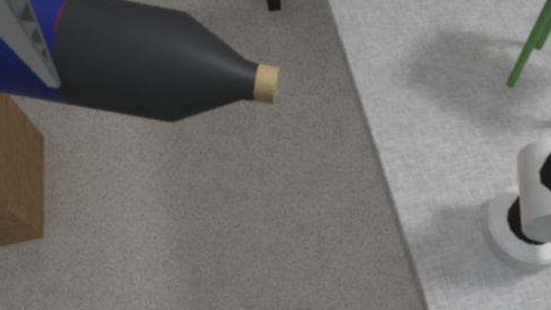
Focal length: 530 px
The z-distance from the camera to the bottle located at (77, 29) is 40 centimeters.
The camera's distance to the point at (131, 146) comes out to 156 centimeters.
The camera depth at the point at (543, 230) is 51 centimeters.
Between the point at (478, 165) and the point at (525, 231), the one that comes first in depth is the point at (525, 231).
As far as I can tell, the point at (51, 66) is 39 centimeters from the camera.
